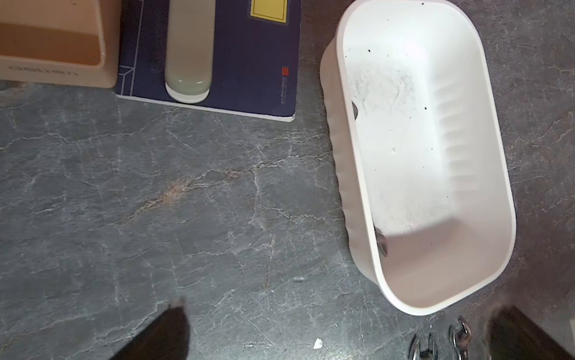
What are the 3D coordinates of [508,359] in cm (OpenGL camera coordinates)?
(5.9, -4.5, -8.1)

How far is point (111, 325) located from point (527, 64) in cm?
53.6

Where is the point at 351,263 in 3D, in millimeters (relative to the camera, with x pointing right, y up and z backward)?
(63, -72, -298)

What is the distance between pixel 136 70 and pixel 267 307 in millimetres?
198

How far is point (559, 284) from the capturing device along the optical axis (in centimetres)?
38.9

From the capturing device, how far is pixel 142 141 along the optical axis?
25.1cm

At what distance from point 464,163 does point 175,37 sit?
29.0 centimetres

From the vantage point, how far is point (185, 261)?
0.259 metres

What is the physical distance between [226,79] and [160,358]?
204 mm

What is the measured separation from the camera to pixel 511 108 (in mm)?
372

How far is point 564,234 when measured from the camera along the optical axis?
39.7cm

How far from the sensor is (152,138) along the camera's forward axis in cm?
25.3

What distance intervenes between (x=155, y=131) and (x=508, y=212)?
31.7cm

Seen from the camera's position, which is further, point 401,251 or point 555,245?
point 555,245

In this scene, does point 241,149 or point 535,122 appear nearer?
point 241,149

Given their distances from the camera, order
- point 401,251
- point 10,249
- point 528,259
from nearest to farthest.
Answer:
point 10,249 → point 401,251 → point 528,259

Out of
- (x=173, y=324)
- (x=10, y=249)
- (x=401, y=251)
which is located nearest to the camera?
(x=173, y=324)

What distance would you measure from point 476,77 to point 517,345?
0.275 metres

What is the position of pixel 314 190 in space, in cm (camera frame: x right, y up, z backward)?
(2.6, -0.8, -28.9)

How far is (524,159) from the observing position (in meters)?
0.376

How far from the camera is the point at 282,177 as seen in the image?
28.1cm

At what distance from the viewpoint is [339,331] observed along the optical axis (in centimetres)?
29.4

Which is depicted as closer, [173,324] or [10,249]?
[173,324]
